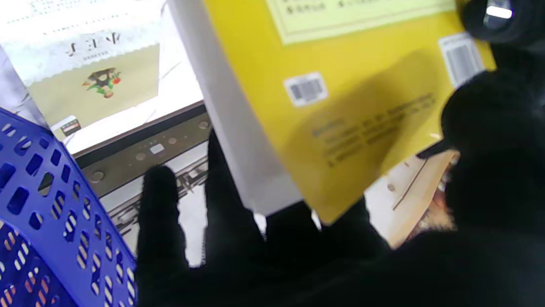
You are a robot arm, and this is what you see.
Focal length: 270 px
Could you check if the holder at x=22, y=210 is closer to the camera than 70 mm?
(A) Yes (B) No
(B)
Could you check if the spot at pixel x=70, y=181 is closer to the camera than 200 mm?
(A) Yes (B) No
(B)
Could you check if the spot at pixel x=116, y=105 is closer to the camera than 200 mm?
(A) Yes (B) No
(B)
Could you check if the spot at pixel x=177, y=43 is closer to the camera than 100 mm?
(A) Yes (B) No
(B)
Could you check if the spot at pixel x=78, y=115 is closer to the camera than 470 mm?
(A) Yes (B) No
(A)
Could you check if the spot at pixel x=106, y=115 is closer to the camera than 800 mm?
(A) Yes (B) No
(A)
